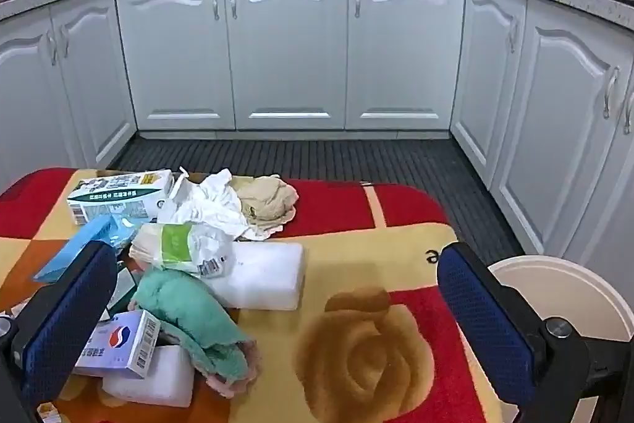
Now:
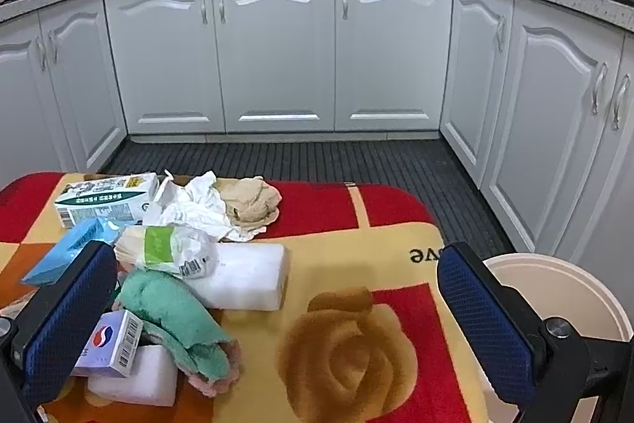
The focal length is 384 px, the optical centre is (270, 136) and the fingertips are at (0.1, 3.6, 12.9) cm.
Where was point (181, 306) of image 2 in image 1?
[199, 305]
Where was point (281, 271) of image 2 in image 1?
[299, 271]
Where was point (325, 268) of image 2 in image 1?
[342, 268]
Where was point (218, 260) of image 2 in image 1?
[235, 259]
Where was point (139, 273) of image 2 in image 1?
[156, 272]
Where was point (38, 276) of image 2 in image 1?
[51, 273]
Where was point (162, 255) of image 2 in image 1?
[180, 254]
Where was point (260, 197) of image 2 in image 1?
[277, 196]
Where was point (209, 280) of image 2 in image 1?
[227, 279]
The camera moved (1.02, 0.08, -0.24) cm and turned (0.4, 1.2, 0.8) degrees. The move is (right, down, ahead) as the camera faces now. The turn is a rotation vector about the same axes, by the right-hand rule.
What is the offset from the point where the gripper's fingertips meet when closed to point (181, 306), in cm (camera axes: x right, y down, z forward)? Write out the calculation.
Match in image 1: (199, 305)
Lens distortion: too large to triangulate
Depth ≈ 25.2 cm
Right of the camera ≈ -6.4 cm
Down from the camera ≈ 12.2 cm
Offset = (right, down, depth) - fingertips = (-6.4, 12.2, 25.2) - (0.1, 3.6, 12.9) = (-6.5, 8.6, 12.3) cm
Between the fingers? no
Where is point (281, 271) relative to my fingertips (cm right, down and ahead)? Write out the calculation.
Match in image 1: (299, 271)
Lens distortion: too large to triangulate
Depth ≈ 29.6 cm
Right of the camera ≈ 0.9 cm
Down from the camera ≈ 10.9 cm
Offset = (right, down, depth) - fingertips = (0.9, 10.9, 29.6) - (0.1, 3.6, 12.9) = (0.8, 7.3, 16.7) cm
Between the fingers? no
